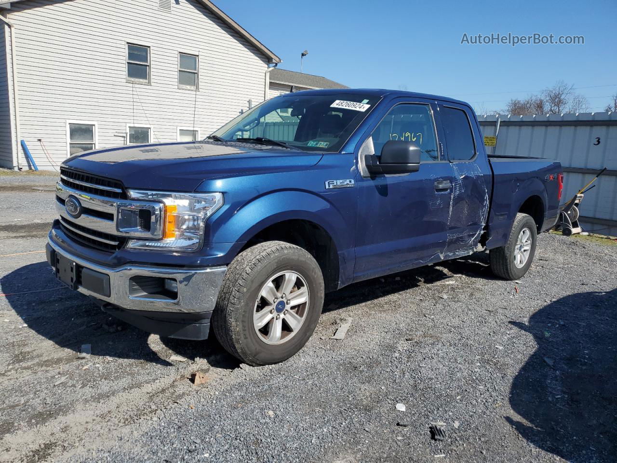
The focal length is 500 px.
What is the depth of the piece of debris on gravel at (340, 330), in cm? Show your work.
Edge pixels: (350, 318), (336, 340)
Actual size ≈ 22.4 cm
Apparent size = √((350 - 336)² + (340 - 318)²) = 26 px
Depth = focal length × actual size / apparent size = 500 × 22.4 / 26 = 430.8 cm
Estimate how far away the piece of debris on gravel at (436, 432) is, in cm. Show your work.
Edge pixels: (438, 422), (438, 441)
Actual size ≈ 10.8 cm
Apparent size = 441 - 422 = 19 px
Depth = focal length × actual size / apparent size = 500 × 10.8 / 19 = 284.2 cm
